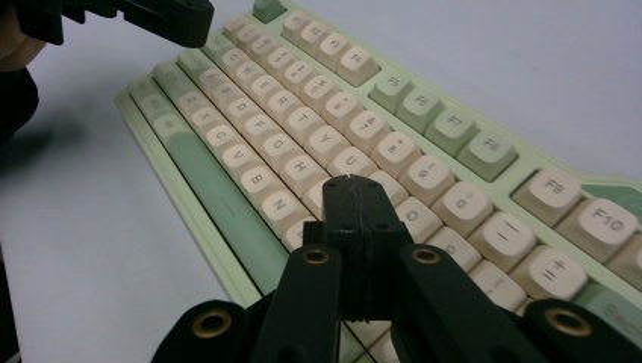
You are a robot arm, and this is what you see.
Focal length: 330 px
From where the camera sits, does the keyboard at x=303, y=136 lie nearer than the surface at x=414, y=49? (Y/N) Y.
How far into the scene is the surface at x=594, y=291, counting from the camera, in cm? Roughly 10.7 centimetres.
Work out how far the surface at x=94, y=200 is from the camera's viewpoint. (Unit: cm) Roughly 19.9 centimetres.
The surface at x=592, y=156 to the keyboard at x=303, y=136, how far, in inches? Roughly 6.0 inches.
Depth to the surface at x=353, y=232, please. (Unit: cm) Roughly 7.1 centimetres.
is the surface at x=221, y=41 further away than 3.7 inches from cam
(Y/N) Y.
